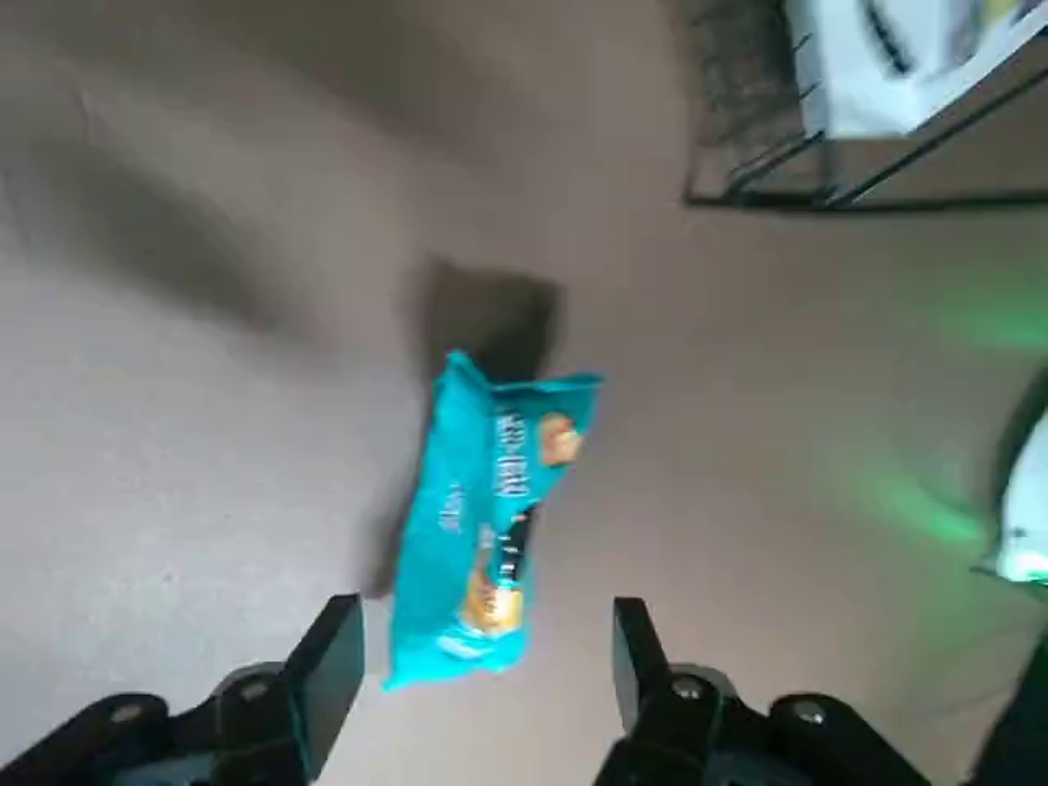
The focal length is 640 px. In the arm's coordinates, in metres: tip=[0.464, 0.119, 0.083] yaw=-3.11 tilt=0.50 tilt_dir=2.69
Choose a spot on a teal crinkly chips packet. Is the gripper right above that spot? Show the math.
Teal crinkly chips packet: at (488, 518)
Where the gripper would land: (407, 490)
Offset right in the image ≈ 0.015 m
Offset up in the image ≈ 0.005 m, after correcting for the viewing angle (in raw pixels, the point is below the landing spot)
Image right, in the arm's axes = (cos(yaw), sin(yaw)) = (cos(-3.11), sin(-3.11)) = (-1.000, -0.032)
Image up, in the arm's axes = (-sin(yaw), cos(yaw)) = (0.032, -1.000)
Move = offset right × image right + offset up × image up = 0.015 × (-1.000, -0.032) + 0.005 × (0.032, -1.000) = (-0.015, -0.005) m
New position = tip + move = (0.464, 0.119) + (-0.015, -0.005) = (0.449, 0.114) m
Distance to move = √((-0.015)² + (-0.005)²) = 0.016 m
Lined up (within 0.02 m)? 0.016 < 0.02, so yes
